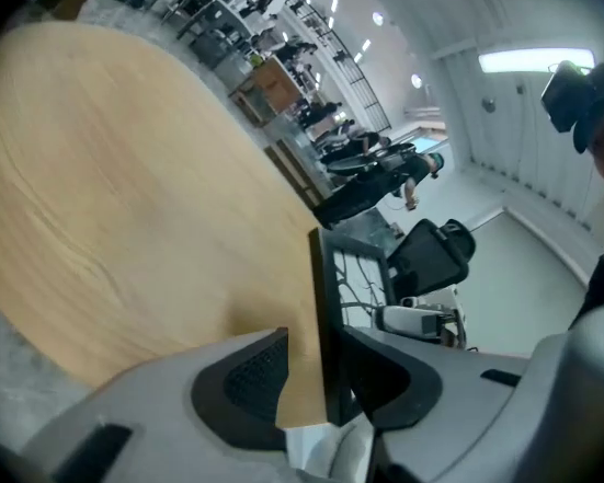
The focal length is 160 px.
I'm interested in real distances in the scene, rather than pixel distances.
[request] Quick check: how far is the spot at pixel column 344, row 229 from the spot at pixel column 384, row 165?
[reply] 0.83 m
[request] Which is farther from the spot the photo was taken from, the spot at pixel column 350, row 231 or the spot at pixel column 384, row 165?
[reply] the spot at pixel column 350, row 231
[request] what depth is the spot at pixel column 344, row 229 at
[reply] 1.90 m
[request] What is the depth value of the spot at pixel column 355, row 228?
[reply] 1.93 m
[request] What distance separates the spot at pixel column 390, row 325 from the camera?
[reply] 0.14 m
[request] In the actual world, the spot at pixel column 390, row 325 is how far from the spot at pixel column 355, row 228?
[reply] 1.89 m
